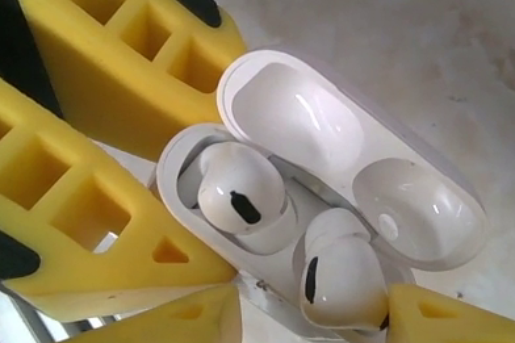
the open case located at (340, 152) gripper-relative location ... right: 0.6 centimetres / up: 2.4 centimetres / forward: 1.5 centimetres
